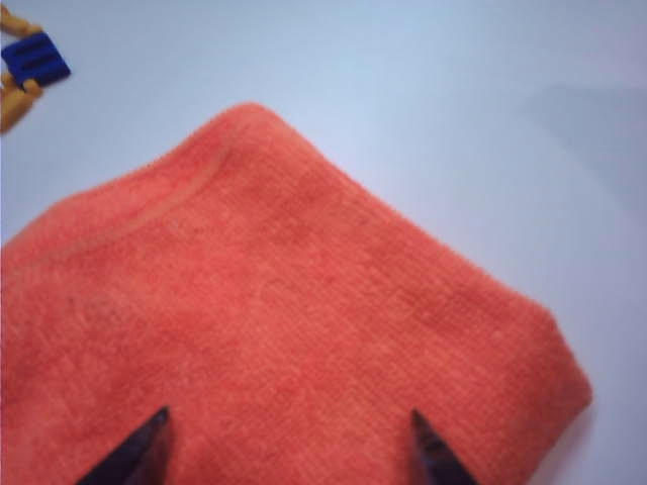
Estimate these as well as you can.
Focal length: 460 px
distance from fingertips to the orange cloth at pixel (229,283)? roughly 60 mm
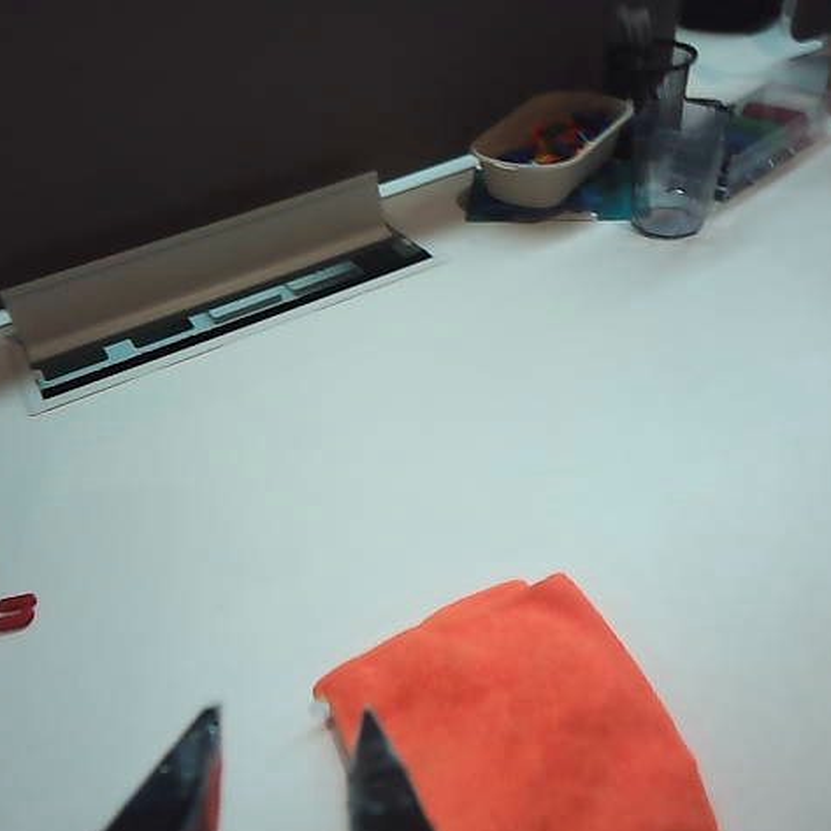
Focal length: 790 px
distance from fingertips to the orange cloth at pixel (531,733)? roughly 285 mm
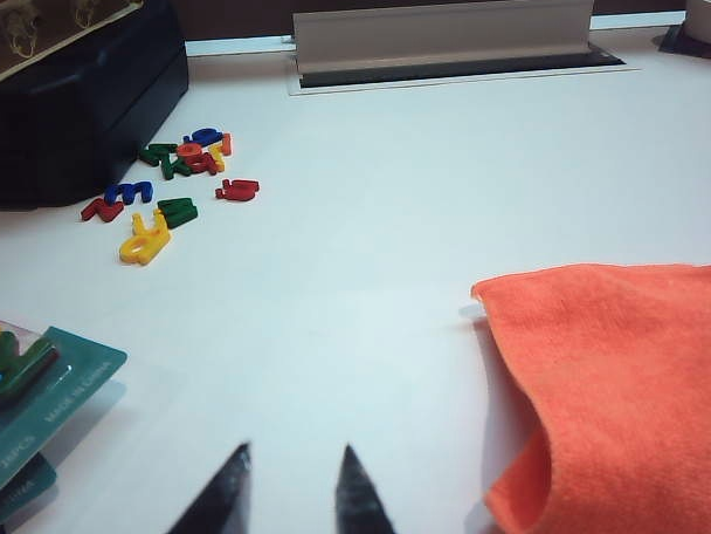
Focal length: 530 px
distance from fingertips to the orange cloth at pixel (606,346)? roughly 192 mm
